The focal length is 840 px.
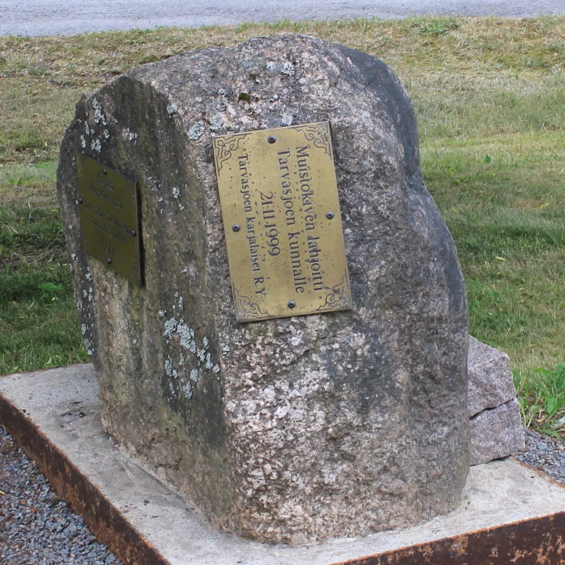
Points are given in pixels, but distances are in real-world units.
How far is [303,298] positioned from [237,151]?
474 mm

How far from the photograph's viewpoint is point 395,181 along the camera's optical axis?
2531 mm

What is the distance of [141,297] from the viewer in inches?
115

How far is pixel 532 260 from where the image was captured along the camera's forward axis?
6090mm

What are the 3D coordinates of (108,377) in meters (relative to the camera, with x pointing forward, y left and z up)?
(3.32, 0.69, -0.37)

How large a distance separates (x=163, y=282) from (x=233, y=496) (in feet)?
2.36

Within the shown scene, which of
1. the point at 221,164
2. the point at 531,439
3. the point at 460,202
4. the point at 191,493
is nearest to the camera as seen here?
the point at 221,164

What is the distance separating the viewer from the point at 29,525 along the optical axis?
3.13m

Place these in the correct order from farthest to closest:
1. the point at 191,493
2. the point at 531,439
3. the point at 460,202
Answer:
the point at 460,202 → the point at 531,439 → the point at 191,493

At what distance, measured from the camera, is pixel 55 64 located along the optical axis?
36.4 feet

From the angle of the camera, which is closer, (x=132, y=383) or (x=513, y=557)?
(x=513, y=557)

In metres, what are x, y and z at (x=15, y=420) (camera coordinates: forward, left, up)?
(3.69, 1.17, -0.61)

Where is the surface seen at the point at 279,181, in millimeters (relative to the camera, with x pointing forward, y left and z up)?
(2473, 9, 298)

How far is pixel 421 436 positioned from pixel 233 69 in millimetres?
1287

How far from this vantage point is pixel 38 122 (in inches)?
396

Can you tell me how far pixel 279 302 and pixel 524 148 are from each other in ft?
23.7

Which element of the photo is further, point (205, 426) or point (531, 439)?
point (531, 439)

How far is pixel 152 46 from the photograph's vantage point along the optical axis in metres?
10.9

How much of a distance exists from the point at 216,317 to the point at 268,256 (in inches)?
9.2

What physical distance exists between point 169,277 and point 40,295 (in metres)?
3.26

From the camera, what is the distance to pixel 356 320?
8.30ft

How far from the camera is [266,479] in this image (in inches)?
100
